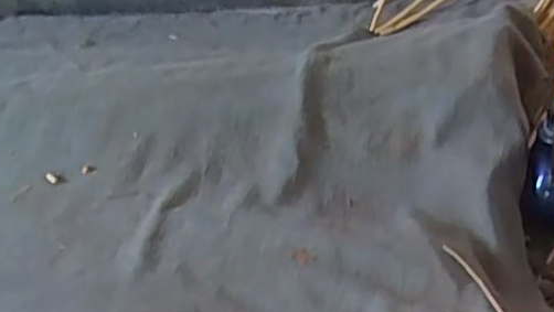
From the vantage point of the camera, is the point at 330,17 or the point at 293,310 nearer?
the point at 293,310

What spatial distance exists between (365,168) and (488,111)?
0.188 meters

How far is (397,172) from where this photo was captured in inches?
39.34

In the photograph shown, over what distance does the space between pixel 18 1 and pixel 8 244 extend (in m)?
0.755

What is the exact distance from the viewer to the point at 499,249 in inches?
34.64

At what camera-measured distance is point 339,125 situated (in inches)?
40.38

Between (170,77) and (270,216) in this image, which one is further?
(170,77)

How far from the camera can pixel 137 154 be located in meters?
1.071

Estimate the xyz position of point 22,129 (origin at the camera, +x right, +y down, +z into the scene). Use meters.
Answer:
(-0.376, -0.041, 1.134)

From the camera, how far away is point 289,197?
101.6 cm

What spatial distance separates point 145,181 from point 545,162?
548mm

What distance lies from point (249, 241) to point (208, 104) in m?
0.255

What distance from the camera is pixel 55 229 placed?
1006 millimetres

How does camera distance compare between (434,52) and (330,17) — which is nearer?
(434,52)

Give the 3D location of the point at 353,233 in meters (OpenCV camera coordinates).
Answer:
(0.098, 0.099, 0.920)

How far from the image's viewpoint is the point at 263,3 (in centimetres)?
148.2

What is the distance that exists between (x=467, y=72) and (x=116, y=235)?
20.53 inches

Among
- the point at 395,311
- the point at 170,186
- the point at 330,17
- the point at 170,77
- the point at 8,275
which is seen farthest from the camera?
the point at 330,17

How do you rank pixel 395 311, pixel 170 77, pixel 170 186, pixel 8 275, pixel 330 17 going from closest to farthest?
pixel 395 311 → pixel 8 275 → pixel 170 186 → pixel 170 77 → pixel 330 17

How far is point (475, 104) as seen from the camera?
0.974 m

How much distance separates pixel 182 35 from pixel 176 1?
169 millimetres

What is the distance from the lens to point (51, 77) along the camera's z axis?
1216 millimetres

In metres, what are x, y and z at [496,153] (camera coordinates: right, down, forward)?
(0.291, -0.002, 0.934)
